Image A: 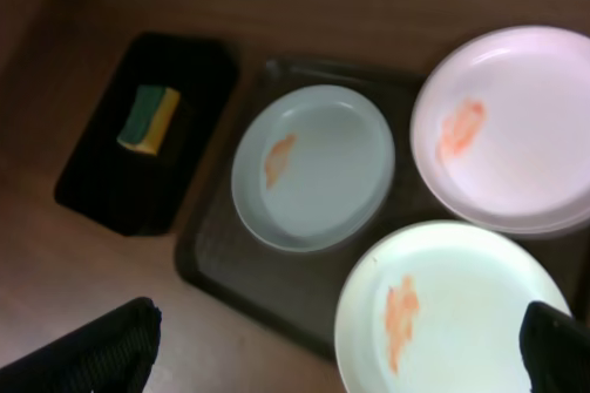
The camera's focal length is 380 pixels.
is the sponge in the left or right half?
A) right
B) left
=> B
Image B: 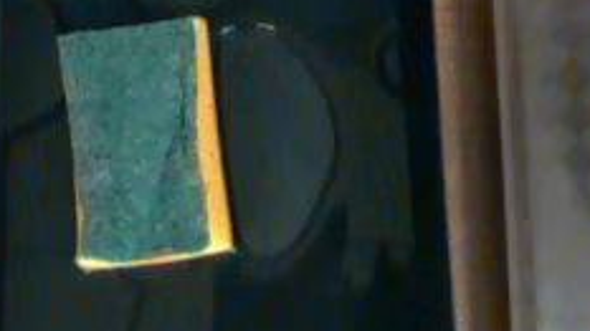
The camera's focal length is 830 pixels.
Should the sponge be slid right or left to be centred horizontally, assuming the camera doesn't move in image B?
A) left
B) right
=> B
